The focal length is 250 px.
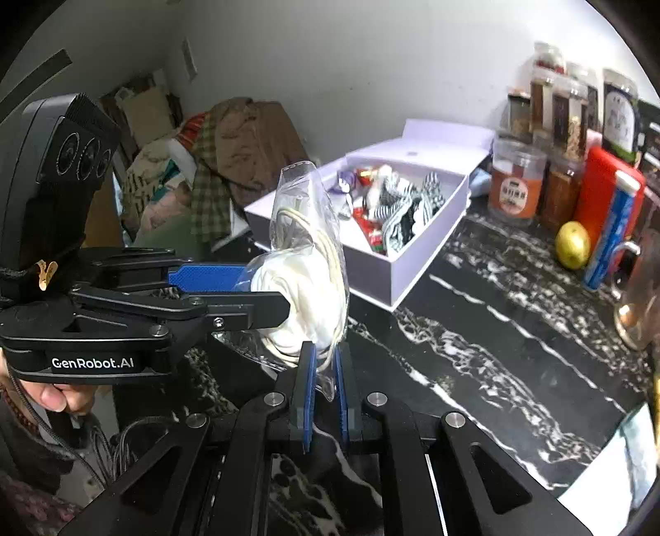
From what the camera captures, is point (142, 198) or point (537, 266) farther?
point (142, 198)

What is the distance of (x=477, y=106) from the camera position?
1.247 feet

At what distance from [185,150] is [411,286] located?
81.8cm

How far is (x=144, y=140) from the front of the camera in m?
2.00

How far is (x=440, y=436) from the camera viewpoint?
62mm

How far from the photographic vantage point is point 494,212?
30.7cm

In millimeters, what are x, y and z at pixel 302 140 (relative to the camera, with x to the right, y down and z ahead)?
(-96, -577, 921)

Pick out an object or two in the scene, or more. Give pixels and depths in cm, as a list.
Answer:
- bag (307,230): 13.4 cm
- flower (300,297): 12.3 cm
- black marble table (474,351): 18.0 cm

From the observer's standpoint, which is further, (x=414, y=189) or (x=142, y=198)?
(x=142, y=198)

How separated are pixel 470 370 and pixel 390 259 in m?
0.11

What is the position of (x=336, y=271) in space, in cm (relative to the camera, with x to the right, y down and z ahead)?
(0.5, -0.5, 12.8)

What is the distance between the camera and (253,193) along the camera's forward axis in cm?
79.7

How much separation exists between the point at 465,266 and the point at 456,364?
123 millimetres

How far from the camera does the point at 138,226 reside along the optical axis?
5.427 ft

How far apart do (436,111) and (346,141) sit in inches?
14.07

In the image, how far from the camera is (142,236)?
0.85 m

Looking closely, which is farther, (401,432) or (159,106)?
(159,106)

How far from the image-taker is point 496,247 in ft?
0.87
